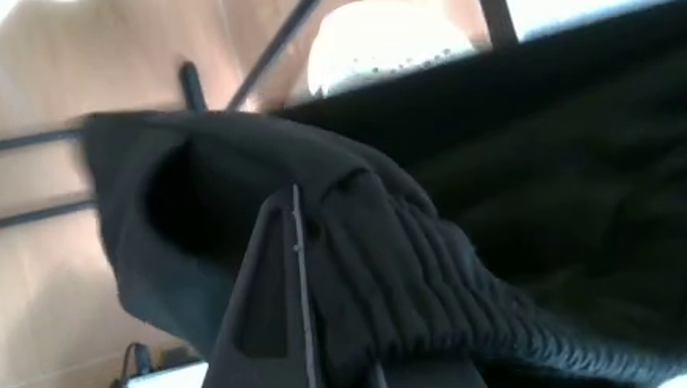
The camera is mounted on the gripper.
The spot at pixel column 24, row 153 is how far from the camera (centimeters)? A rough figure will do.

Measured from the camera, the spot at pixel column 24, row 153 is 105 cm away.

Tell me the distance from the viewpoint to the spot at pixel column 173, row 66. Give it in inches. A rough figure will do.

The camera is separated from the spot at pixel column 173, row 66 by 48 in.

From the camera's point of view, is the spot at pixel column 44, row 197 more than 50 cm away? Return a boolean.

true

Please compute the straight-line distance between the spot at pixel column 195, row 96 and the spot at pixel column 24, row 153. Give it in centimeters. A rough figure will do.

The spot at pixel column 195, row 96 and the spot at pixel column 24, row 153 sit about 40 cm from each other.

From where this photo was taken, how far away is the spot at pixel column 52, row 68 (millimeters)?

The spot at pixel column 52, row 68 lies at roughly 1100 mm from the camera.

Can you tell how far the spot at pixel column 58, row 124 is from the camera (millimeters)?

The spot at pixel column 58, row 124 lies at roughly 1084 mm from the camera.

